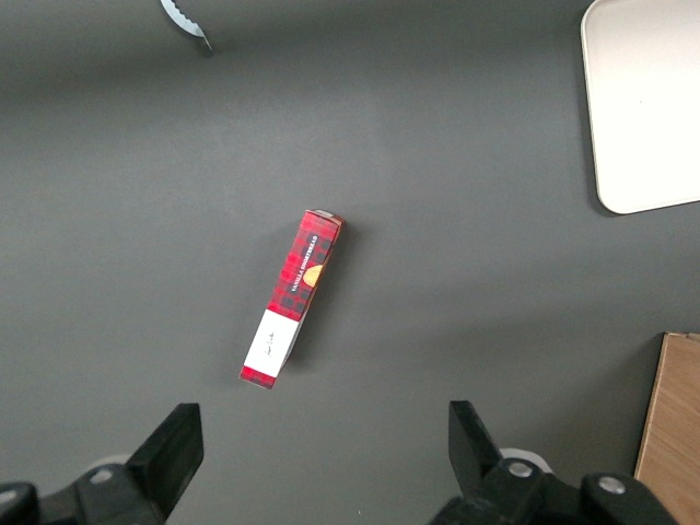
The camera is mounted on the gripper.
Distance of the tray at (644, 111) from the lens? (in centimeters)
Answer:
51.8 cm
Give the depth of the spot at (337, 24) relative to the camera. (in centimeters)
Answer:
50.8 cm
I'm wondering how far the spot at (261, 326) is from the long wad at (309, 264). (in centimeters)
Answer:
The camera can't see the long wad from here.
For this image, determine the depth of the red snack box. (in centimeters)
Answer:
47.6 cm
